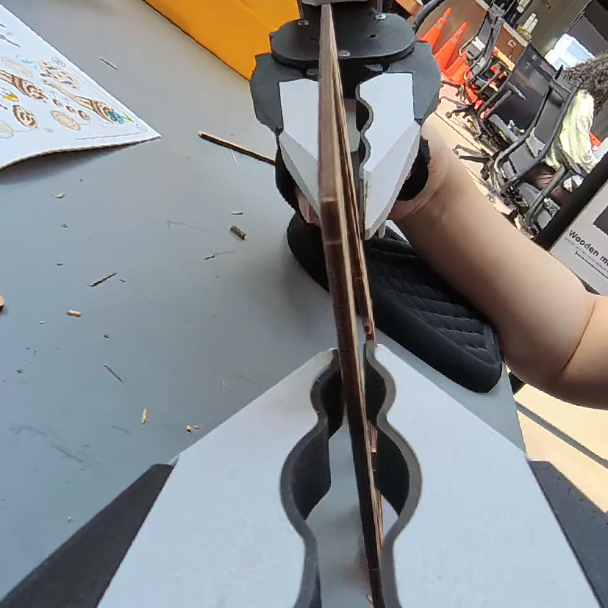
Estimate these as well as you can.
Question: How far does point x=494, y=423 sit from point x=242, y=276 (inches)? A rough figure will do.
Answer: ~8 inches

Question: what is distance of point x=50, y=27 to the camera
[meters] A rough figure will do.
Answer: 0.43 meters, roughly.

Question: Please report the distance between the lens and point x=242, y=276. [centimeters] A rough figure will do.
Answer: Approximately 34 centimeters.

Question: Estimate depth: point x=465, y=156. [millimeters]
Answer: Roughly 5018 millimeters from the viewpoint.

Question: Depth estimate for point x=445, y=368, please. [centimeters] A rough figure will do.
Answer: About 39 centimeters from the camera.

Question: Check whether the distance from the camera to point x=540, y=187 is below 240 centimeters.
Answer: No.

